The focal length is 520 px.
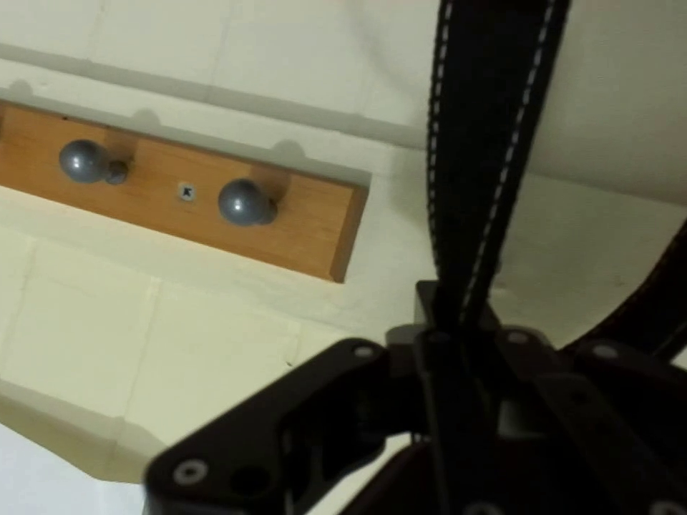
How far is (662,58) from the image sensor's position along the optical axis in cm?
22.7

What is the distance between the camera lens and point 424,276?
0.753ft

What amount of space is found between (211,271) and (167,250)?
0.028 m

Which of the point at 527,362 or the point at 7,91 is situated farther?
the point at 7,91

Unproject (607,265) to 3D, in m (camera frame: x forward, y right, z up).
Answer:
(0.213, 0.108, -0.003)

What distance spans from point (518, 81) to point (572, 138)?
0.133 m

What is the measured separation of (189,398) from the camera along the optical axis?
269 millimetres

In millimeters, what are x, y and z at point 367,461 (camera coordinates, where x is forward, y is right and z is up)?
(120, 5, -47)

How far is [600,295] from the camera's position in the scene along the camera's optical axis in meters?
0.213

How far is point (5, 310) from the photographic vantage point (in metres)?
0.303

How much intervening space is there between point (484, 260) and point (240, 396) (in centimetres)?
16.8

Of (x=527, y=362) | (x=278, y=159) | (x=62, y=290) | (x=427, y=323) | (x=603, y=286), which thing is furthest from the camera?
(x=62, y=290)

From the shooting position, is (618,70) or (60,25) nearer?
(618,70)

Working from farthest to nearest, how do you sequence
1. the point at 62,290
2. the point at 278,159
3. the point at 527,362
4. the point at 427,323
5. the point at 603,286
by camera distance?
the point at 62,290 → the point at 278,159 → the point at 603,286 → the point at 427,323 → the point at 527,362

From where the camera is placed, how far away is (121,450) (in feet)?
0.909

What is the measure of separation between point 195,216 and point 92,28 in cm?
15.5

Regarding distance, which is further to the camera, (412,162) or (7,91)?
(7,91)

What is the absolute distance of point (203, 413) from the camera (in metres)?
0.267

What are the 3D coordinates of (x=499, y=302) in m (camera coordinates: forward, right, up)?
(0.224, 0.067, -0.019)

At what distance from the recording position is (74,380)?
0.944ft

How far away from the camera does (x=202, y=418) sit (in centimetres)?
26.7

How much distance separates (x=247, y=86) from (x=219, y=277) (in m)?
0.105

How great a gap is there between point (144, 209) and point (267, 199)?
7.2cm
